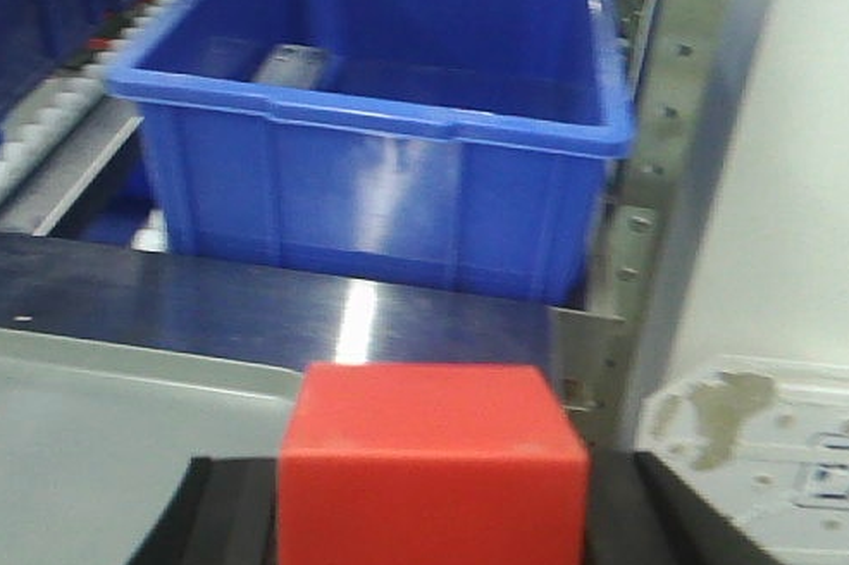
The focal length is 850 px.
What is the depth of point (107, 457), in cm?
44.6
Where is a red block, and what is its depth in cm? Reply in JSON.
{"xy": [429, 536], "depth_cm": 9.1}
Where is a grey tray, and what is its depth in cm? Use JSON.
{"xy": [26, 467], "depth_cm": 43.1}
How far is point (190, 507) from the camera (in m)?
0.099
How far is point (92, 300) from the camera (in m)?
0.580
